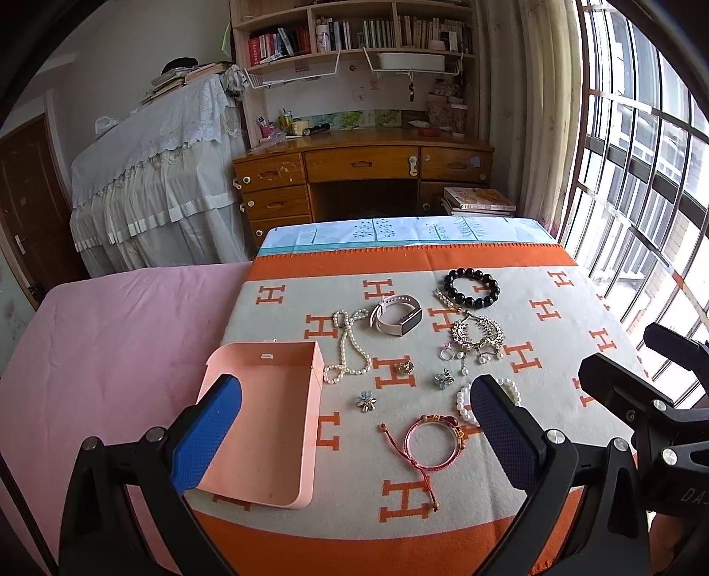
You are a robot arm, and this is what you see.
Find the distance between the spot at 274,179 and the camera.
(A) 24 inches
(B) 44 inches
(B) 44 inches
I need to know: is the spot at 434,354 over 20 inches from the camera?
(A) Yes
(B) No
(B) No
How far into the scene is the spot at 416,394, counting from the camera?
(A) 11 inches
(B) 8 inches
(A) 11 inches
So how far is the spot at 372,208 from the spot at 274,179?
(A) 23 inches
(B) 5 inches
(C) 48 inches
(D) 11 inches
(A) 23 inches
Can you tell how far the spot at 328,186 is from the camera?
(A) 26 inches
(B) 13 inches
(C) 53 inches
(D) 6 inches
(C) 53 inches
Which is the more faraway one, the spot at 571,407 or the spot at 372,208?
(A) the spot at 372,208
(B) the spot at 571,407
(A) the spot at 372,208
